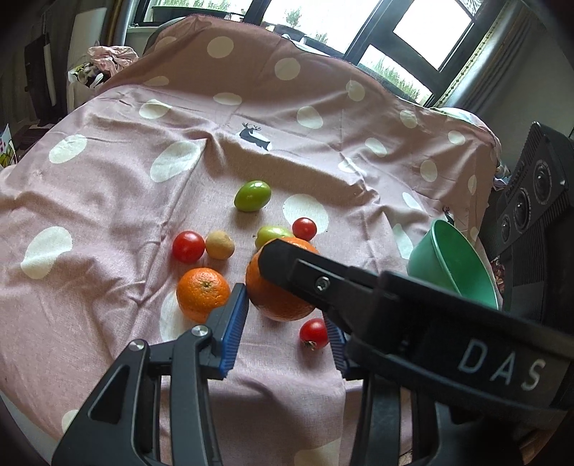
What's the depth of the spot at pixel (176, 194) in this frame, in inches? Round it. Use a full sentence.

Seen from the camera, the spot at pixel (176, 194) lies at a depth of 7 in.

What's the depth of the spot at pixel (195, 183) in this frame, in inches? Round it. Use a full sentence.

Seen from the camera, the spot at pixel (195, 183) lies at a depth of 9 in.

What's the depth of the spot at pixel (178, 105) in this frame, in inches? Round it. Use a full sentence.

Seen from the camera, the spot at pixel (178, 105) lies at a depth of 13 in.

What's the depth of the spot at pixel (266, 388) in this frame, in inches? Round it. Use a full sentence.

Seen from the camera, the spot at pixel (266, 388) lies at a depth of 5 in.

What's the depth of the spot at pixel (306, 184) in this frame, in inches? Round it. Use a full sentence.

Seen from the camera, the spot at pixel (306, 184) lies at a depth of 12 in.

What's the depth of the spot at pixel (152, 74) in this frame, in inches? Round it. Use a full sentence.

Seen from the camera, the spot at pixel (152, 74) lies at a depth of 14 in.

